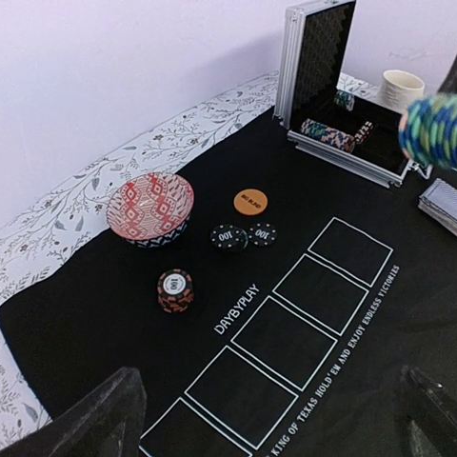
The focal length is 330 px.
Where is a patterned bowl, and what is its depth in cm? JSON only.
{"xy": [149, 209], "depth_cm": 44.1}
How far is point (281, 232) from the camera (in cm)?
43.5
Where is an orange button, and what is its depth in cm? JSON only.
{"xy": [249, 200], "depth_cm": 46.8}
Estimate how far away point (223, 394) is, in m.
0.300
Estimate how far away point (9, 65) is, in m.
0.321
